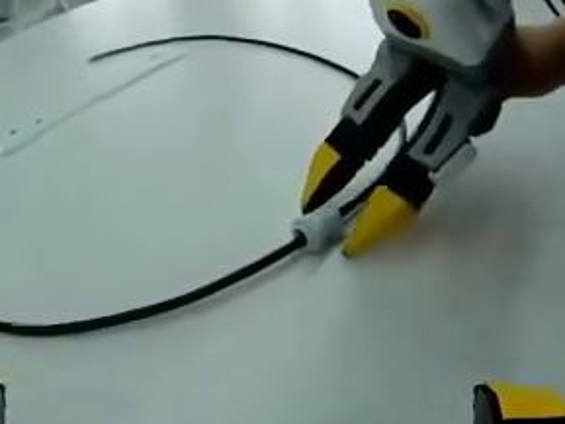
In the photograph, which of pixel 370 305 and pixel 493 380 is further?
pixel 370 305

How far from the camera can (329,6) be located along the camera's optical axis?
2.387 feet

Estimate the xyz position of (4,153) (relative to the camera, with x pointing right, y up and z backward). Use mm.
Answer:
(-287, 61, -358)

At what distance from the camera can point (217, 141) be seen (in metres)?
0.35

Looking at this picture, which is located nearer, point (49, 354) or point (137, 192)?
point (49, 354)

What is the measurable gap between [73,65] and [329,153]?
1.591 feet

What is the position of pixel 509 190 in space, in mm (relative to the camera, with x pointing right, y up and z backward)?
(183, 16, -297)

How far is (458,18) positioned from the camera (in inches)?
7.06

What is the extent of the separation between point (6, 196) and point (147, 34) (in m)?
0.44

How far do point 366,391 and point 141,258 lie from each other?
15.8 cm

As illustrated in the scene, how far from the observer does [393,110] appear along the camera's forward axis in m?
0.26

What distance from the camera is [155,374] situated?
0.19 m

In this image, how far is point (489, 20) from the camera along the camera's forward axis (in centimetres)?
18.2

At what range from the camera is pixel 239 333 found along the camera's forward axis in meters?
0.21

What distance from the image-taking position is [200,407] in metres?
0.18

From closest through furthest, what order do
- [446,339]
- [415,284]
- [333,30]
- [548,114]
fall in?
[446,339]
[415,284]
[548,114]
[333,30]

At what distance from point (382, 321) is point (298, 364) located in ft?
0.17

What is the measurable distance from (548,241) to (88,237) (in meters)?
0.33

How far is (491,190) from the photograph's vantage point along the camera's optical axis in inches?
11.73

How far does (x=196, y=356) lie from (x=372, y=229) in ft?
0.41

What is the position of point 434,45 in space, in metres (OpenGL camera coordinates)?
(0.085, 0.090, -0.203)

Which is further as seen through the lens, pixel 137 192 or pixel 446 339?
pixel 137 192

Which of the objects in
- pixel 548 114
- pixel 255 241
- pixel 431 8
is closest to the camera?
pixel 431 8
